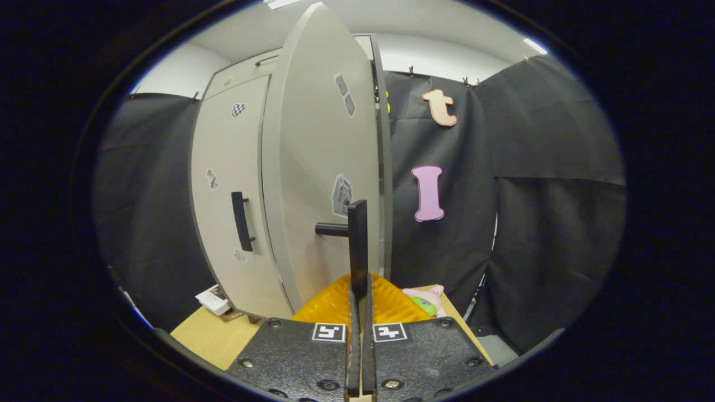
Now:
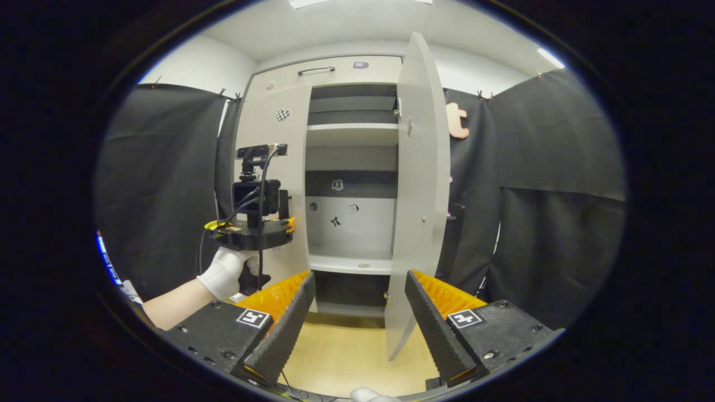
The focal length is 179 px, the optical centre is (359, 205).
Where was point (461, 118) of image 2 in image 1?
[447, 105]
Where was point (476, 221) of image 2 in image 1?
[470, 216]
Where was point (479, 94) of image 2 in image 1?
[465, 80]
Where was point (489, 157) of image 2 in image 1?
[480, 145]
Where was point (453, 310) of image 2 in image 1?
on the gripper
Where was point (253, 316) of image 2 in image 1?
on the gripper
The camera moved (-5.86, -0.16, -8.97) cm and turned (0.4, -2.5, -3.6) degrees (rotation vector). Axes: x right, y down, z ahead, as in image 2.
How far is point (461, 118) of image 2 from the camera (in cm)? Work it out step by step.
In image 1: (447, 105)
Lens distortion: too large to triangulate
Estimated depth ≈ 87.1 cm
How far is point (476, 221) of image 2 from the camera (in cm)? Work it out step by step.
In image 1: (470, 216)
Lens distortion: too large to triangulate
Estimated depth ≈ 94.4 cm
